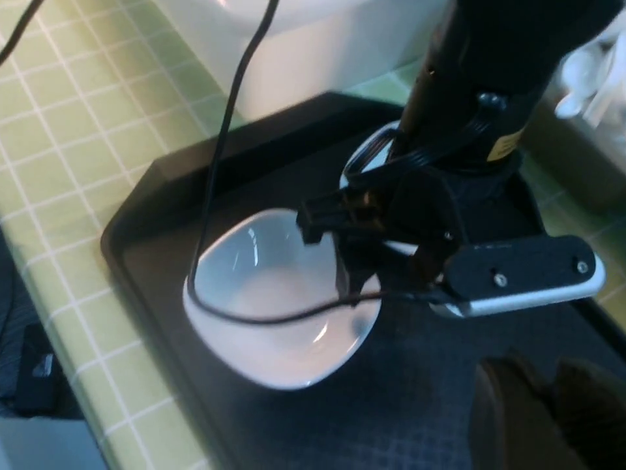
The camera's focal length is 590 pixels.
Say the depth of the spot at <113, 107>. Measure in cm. Its depth is about 49.1 cm.
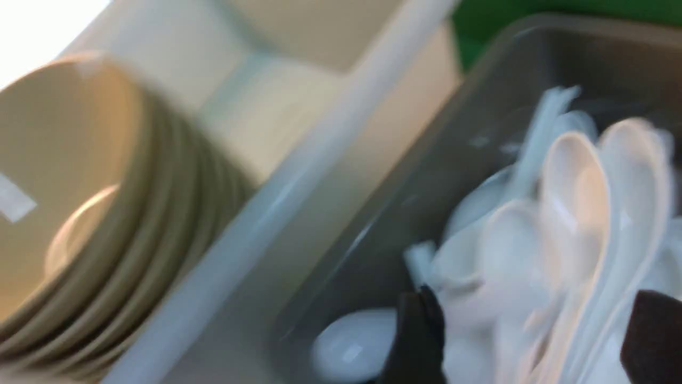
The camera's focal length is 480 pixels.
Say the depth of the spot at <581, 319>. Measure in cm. Its depth is about 20.1 cm.
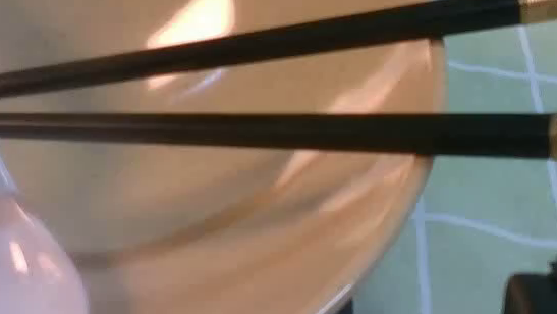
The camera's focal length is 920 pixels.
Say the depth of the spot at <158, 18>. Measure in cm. Its depth is about 24.1 cm.
